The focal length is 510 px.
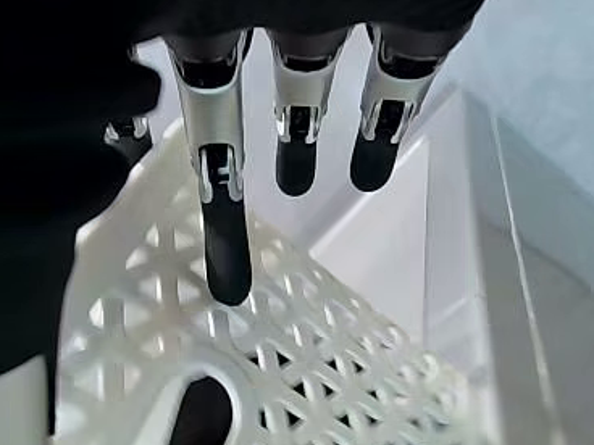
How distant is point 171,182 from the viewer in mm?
174

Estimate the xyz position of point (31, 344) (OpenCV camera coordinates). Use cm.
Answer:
(-3.3, 1.5, 6.0)

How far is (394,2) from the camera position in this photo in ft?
0.28

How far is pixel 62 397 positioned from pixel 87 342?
1.5cm

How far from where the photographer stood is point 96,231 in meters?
0.14

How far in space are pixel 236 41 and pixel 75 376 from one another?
0.290 feet

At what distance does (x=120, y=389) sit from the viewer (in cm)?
12.6

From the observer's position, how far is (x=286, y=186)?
0.603 feet

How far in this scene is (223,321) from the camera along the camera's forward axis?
0.487ft

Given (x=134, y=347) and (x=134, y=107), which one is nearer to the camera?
(x=134, y=107)

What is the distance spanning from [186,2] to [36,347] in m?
0.05

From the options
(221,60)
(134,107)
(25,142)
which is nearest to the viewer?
(25,142)

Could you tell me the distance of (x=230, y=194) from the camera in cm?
14.1

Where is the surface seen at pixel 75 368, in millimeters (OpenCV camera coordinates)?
(-57, 37, 122)

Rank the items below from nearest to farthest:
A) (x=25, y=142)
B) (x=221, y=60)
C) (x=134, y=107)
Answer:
(x=25, y=142)
(x=134, y=107)
(x=221, y=60)

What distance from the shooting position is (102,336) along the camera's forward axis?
13.0cm

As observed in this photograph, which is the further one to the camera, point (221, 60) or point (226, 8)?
point (221, 60)

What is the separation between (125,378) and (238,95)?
0.08m

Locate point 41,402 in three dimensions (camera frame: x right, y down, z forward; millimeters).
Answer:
(-36, 25, 67)

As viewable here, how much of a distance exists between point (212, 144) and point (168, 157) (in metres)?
0.05

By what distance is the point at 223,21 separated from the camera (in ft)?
0.28

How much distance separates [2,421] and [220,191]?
8.8cm

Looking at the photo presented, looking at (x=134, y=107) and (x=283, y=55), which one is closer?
(x=134, y=107)
